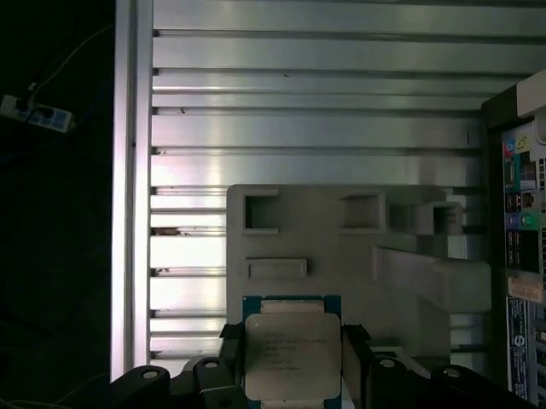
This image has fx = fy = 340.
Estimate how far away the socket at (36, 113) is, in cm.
109.7
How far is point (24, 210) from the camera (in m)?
1.100
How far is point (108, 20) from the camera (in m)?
1.150
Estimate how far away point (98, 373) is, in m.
1.097
